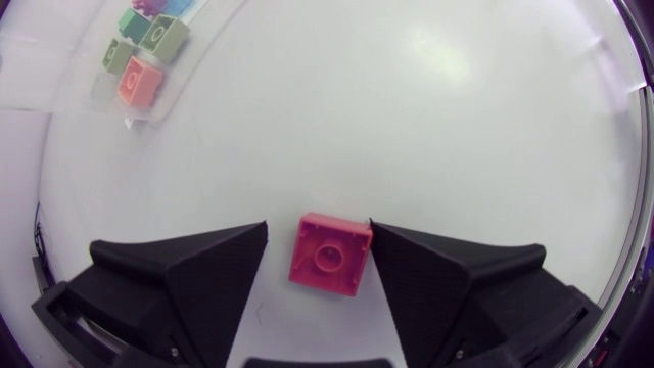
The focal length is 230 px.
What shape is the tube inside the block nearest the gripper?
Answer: round, like a ring
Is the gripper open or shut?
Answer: The gripper is partly open, with its fingers apart.
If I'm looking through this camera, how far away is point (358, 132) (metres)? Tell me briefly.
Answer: The image puts point (358, 132) at a depth of 0.115 metres.
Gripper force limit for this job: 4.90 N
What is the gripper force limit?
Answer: 4.90 N
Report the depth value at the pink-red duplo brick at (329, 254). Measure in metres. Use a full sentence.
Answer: The estimated depth of the pink-red duplo brick at (329, 254) from the camera is 0.098 metres.
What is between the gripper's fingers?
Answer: a pink-red toy brick
